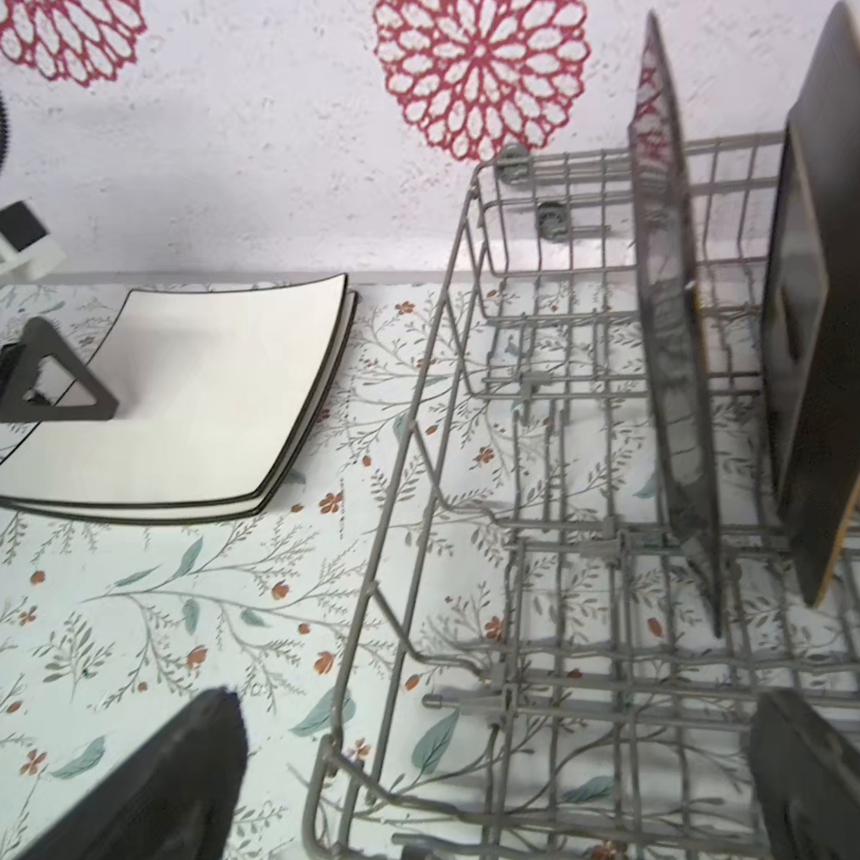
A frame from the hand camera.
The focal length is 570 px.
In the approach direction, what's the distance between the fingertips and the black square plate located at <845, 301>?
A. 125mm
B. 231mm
A
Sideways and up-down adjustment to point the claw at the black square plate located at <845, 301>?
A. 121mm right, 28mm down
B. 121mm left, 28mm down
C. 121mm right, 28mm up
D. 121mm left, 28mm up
C
